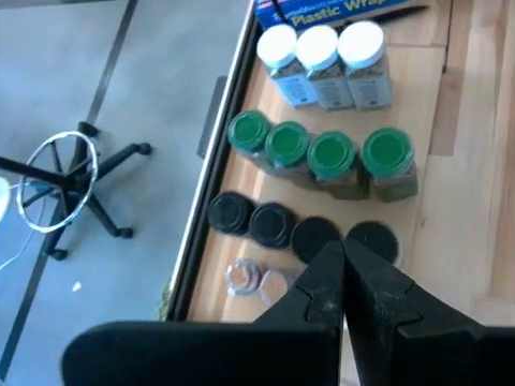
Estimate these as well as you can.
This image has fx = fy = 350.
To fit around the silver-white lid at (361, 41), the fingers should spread 0.04 meters.
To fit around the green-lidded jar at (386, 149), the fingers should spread 0.04 meters.
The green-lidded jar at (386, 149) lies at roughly 0.30 meters from the camera.
